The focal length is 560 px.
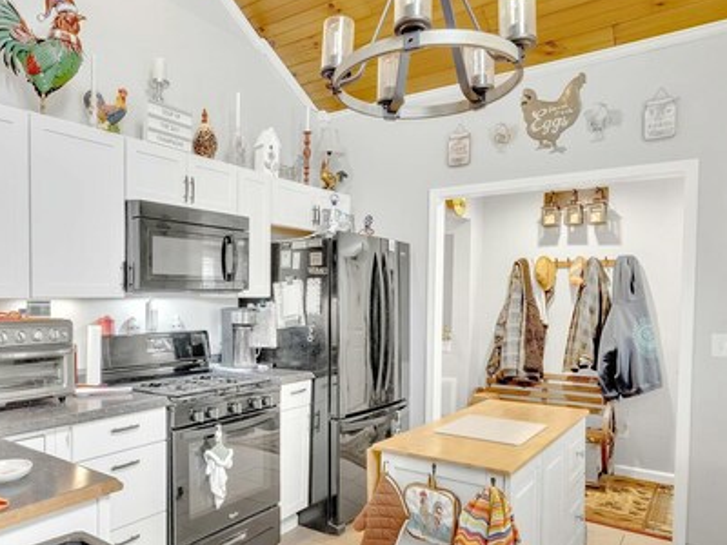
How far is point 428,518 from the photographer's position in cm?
176

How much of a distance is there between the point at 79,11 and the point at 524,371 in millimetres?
4151

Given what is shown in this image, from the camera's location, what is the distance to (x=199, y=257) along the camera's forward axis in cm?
291

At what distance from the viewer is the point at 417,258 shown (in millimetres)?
4029

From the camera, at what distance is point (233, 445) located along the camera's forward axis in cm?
267

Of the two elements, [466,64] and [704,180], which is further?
[704,180]

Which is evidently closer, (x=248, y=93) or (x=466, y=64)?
(x=466, y=64)

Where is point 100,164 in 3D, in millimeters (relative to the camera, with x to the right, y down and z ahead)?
(-1239, -511, 2479)

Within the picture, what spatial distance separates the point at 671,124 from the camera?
3300 mm

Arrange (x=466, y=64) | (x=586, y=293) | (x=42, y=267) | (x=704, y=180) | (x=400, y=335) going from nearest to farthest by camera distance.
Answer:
1. (x=466, y=64)
2. (x=42, y=267)
3. (x=704, y=180)
4. (x=400, y=335)
5. (x=586, y=293)

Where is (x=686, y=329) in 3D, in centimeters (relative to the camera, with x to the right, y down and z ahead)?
(170, 31, 329)

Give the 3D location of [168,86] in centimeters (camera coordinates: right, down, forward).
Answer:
(-113, -108, 310)

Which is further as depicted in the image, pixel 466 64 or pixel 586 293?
pixel 586 293

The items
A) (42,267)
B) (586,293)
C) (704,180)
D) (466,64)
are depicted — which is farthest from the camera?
(586,293)

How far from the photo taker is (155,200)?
2768mm

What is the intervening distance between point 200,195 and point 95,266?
76cm

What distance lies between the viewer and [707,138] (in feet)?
10.6

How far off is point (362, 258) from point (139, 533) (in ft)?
6.37

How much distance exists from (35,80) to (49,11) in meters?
0.37

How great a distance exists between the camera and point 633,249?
4.70 metres

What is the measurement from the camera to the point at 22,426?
1.86m

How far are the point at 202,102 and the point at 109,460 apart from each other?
2.29 m

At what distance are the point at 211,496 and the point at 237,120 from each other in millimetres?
2230
